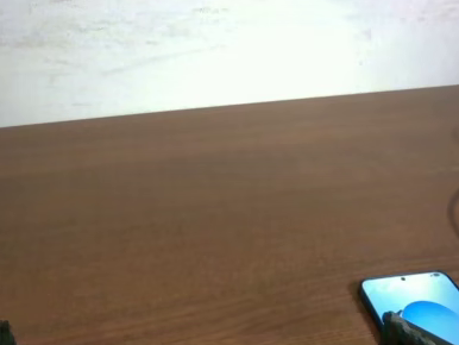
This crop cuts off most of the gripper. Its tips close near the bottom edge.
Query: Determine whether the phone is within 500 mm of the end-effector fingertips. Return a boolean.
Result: true
